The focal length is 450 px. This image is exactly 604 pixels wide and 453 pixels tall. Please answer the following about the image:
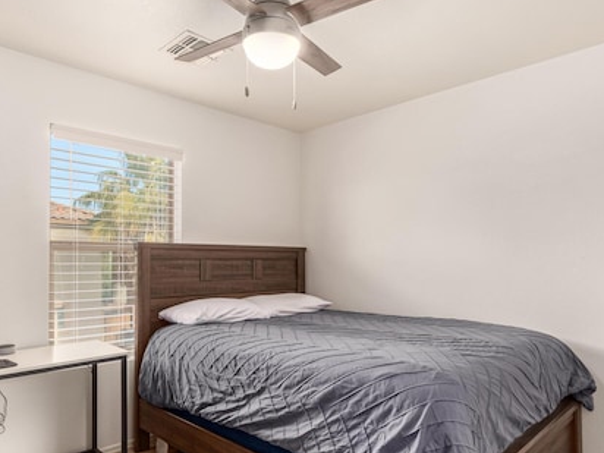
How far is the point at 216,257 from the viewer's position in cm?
345

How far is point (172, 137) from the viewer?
338 cm

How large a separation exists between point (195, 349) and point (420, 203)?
2002 millimetres

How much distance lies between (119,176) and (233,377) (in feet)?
5.80

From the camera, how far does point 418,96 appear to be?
3.45 metres

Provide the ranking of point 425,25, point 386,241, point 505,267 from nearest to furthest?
point 425,25, point 505,267, point 386,241

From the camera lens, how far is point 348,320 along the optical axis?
3.11 meters

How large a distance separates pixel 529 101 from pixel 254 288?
2387 mm

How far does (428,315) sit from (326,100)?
1815mm

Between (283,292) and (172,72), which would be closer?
(172,72)

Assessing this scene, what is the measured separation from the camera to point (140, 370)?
9.28 ft

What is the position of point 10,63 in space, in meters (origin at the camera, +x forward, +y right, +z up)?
(2.64, -1.71, 0.95)

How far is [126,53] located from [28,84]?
626 millimetres

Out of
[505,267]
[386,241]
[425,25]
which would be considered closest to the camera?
[425,25]

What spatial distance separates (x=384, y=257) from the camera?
3.62 m

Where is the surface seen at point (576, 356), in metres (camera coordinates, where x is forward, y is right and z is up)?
(2.61, 1.60, -0.77)

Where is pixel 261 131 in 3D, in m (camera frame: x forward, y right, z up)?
(4.06, -0.36, 0.85)

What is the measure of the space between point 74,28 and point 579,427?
141 inches

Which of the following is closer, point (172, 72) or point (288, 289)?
point (172, 72)

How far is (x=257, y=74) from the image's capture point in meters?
3.04

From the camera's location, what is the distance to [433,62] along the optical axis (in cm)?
287

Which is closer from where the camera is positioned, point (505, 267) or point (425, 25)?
point (425, 25)

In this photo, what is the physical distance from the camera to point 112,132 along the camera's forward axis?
3.06 metres
